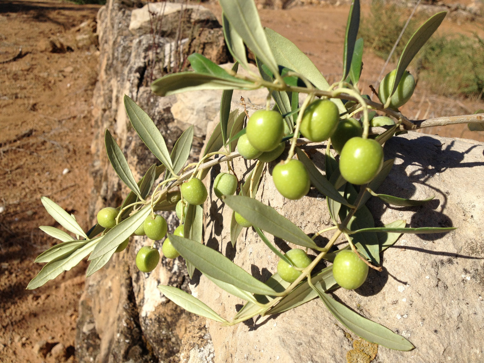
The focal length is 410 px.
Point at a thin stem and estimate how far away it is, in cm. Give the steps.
Location: (298, 127)
Edge pixels: (287, 162), (308, 94)
Size in pixels = √((308 - 287)² + (162 - 94)²) = 71 px
Physical size ≈ 2.7 cm
Depth = focal length × physical size / size in pixels = 410 × 2.7 / 71 = 15.6 cm
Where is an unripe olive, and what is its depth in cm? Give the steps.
Location: (400, 89)
Edge pixels: (379, 99), (414, 78)
Size in pixels = √((414 - 379)² + (99 - 78)²) = 41 px
Physical size ≈ 1.9 cm
Depth = focal length × physical size / size in pixels = 410 × 1.9 / 41 = 19.0 cm
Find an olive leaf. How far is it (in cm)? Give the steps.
Location: (217, 266)
Edge pixels: (168, 237), (277, 294)
Size in pixels = √((277 - 168)² + (294 - 237)²) = 123 px
Physical size ≈ 5.8 cm
Depth = focal length × physical size / size in pixels = 410 × 5.8 / 123 = 19.3 cm
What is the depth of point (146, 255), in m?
0.26
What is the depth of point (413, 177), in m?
0.24
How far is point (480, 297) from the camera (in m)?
0.21
